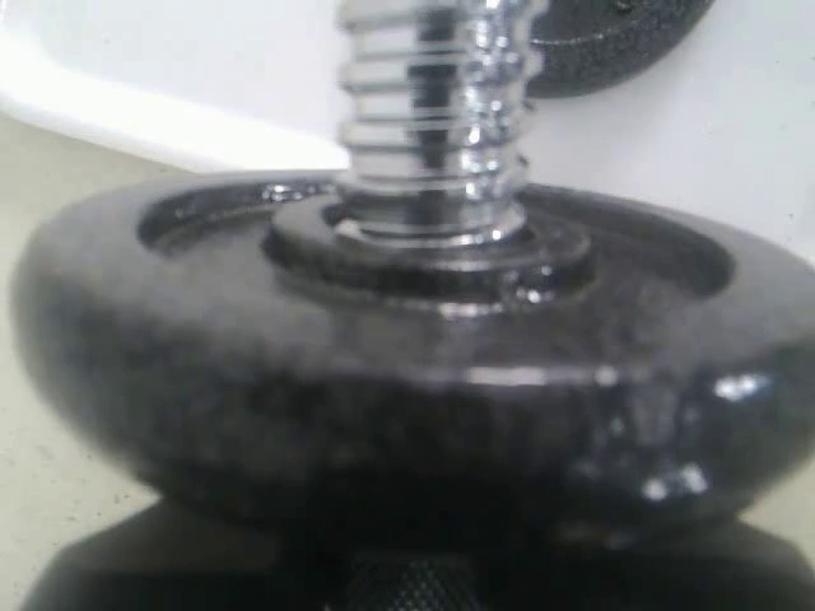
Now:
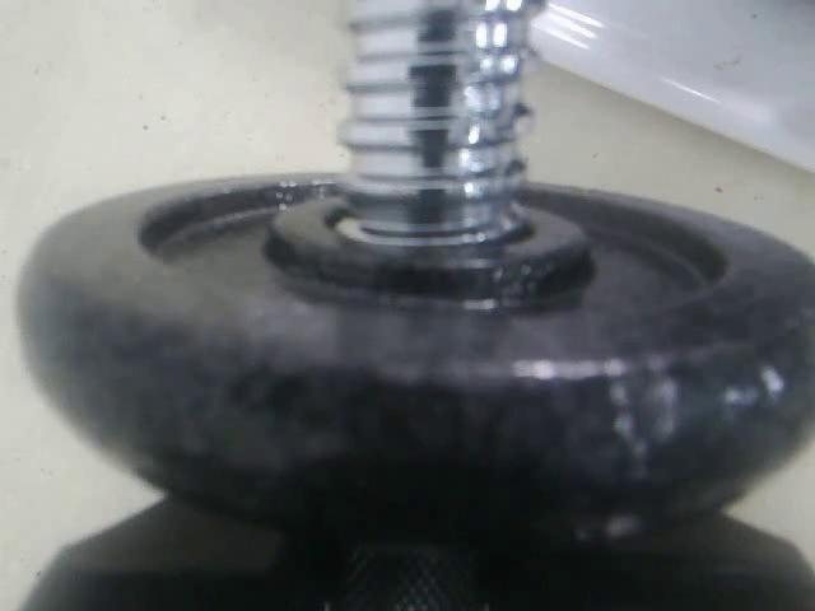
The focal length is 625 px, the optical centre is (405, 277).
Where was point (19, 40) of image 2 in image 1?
out of view
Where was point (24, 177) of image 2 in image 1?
out of view
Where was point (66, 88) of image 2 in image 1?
out of view
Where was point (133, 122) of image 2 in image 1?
out of view
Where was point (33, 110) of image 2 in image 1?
out of view
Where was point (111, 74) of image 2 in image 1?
out of view
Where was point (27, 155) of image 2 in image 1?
out of view
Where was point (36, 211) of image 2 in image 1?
out of view
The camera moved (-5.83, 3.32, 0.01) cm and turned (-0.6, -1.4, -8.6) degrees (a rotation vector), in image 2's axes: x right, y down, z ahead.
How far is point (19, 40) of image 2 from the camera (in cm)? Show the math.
In image 1: out of view, so can't triangulate
Estimated depth ≈ 20.8 cm
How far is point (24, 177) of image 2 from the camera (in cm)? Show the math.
In image 1: out of view, so can't triangulate
Estimated depth ≈ 20.3 cm
